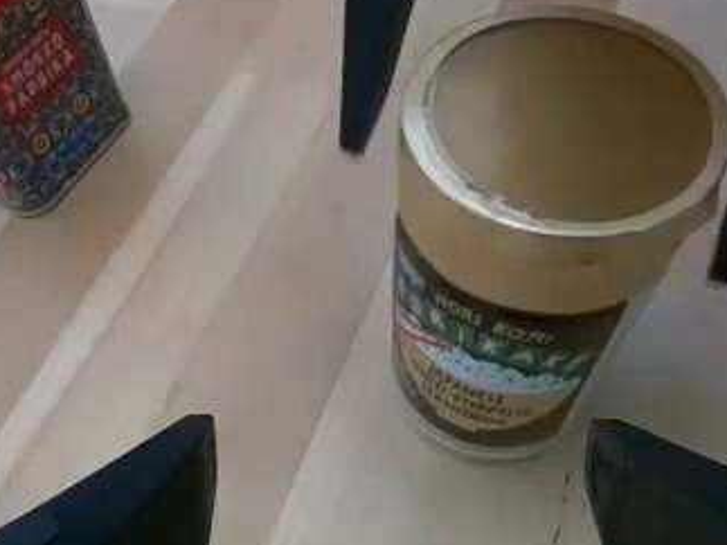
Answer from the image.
Operator: If the tan-lidded jar at (563, 113) were pushed directly toward the centre of the photo, which way would it move in the image, right or left?
Robot: left
Operator: Suppose two grippers wait at opposite side edges of the image. Which one, left or right, has the longer reach to the tan-lidded jar at (563, 113)?
Robot: left
